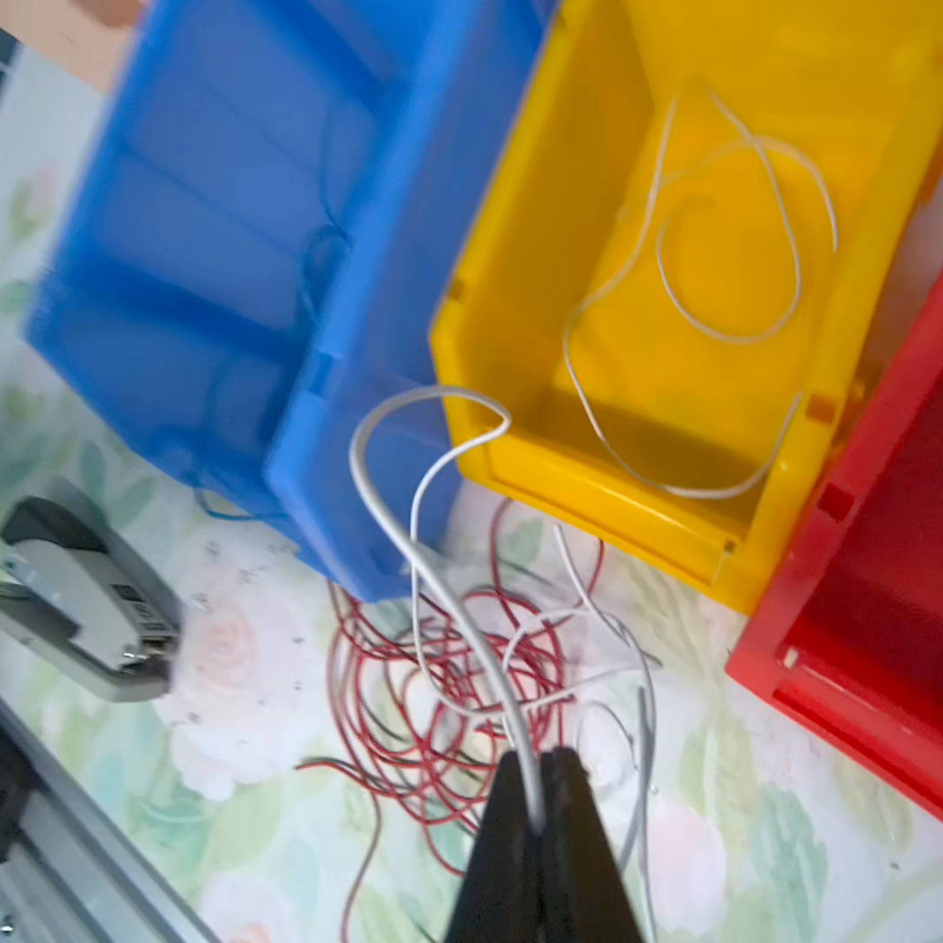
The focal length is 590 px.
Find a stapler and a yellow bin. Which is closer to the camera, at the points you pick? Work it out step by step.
Stapler: at (84, 615), depth ≈ 31.3 cm
Yellow bin: at (823, 25), depth ≈ 18.5 cm
Depths: 18.5 < 31.3
Closer to the camera: yellow bin
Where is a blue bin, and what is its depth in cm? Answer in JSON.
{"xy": [296, 157], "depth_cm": 28.6}
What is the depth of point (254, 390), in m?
0.308
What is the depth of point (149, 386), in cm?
26.2
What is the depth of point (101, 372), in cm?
24.4
